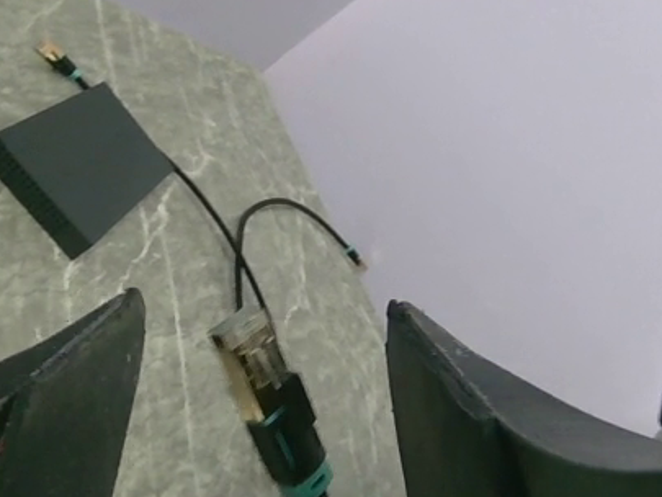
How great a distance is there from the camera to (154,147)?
566 millimetres

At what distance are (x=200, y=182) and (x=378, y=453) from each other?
34.4 cm

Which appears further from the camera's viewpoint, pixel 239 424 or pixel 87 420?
pixel 239 424

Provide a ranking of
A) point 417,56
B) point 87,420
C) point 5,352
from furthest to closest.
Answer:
point 417,56
point 5,352
point 87,420

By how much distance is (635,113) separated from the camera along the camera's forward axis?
2.537ft

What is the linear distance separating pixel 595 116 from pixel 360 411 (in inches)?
17.82

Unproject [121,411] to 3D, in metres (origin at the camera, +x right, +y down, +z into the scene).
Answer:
(-0.043, 0.033, 0.129)

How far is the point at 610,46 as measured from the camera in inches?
30.90

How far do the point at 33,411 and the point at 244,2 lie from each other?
0.806 meters

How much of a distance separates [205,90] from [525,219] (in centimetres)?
43.2

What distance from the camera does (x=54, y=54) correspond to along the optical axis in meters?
0.543

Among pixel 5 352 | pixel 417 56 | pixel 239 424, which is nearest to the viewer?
pixel 5 352

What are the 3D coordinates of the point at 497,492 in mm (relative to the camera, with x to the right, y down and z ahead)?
(18, 27, 71)

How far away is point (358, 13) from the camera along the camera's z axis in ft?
3.031

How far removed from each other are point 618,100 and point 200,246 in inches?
20.90

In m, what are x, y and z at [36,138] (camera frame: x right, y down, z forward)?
(-0.211, -0.079, 0.442)

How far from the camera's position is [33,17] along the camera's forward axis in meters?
0.550

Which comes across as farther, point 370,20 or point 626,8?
point 370,20

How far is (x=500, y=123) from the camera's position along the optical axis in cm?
83.9

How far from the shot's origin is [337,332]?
0.750 metres

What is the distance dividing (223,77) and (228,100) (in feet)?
0.140

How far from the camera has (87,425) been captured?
0.350ft

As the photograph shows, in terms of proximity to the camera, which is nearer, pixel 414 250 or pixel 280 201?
pixel 280 201
